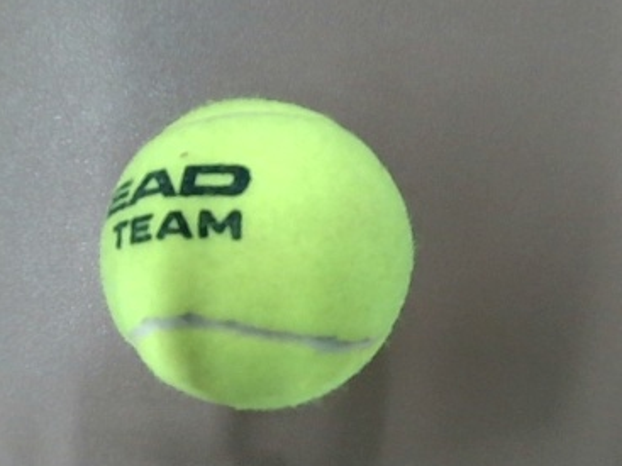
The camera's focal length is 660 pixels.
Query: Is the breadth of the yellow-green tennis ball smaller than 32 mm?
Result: no
